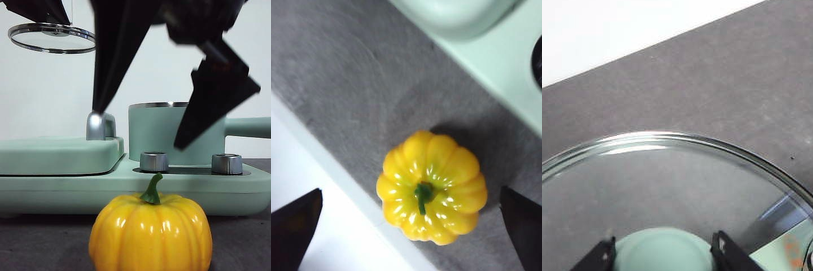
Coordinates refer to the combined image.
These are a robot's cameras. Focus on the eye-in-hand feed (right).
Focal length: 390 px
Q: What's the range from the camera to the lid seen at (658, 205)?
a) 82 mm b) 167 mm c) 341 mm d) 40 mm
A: b) 167 mm
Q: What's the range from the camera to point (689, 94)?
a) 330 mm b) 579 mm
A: b) 579 mm
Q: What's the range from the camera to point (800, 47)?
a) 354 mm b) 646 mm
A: b) 646 mm
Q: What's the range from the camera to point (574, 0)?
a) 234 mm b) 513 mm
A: b) 513 mm
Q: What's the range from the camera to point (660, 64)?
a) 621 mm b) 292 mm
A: a) 621 mm
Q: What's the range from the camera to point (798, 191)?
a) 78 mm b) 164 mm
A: b) 164 mm
